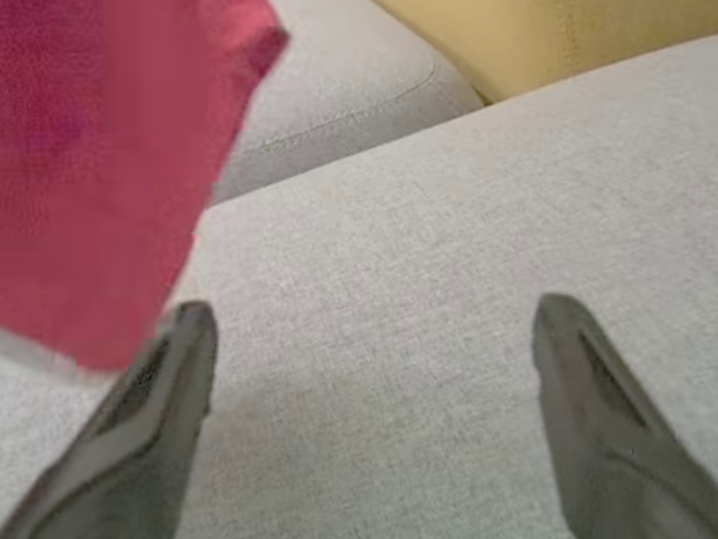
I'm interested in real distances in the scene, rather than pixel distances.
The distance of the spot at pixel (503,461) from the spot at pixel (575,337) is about 141 mm.
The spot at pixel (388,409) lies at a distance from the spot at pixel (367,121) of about 432 mm.
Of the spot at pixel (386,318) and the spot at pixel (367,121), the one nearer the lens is the spot at pixel (386,318).
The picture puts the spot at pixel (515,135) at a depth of 423 mm.
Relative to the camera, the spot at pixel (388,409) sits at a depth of 259 mm.
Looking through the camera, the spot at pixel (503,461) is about 230 mm away.
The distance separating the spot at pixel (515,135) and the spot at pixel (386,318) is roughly 168 mm.
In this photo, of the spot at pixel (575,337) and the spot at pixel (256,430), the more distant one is the spot at pixel (256,430).
